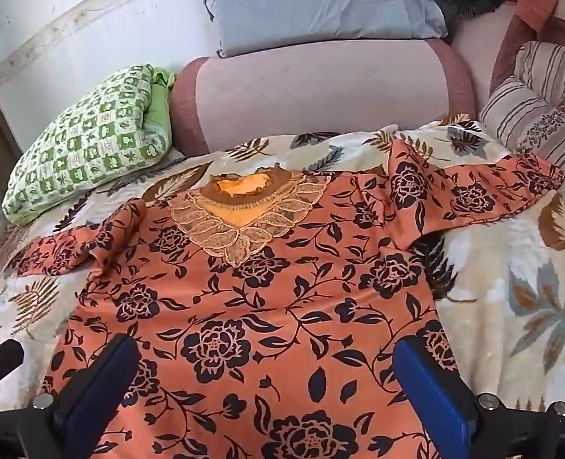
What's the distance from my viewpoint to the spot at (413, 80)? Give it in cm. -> 63 cm
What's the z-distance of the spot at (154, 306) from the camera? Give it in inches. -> 14 in
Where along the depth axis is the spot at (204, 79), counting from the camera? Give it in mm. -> 695 mm
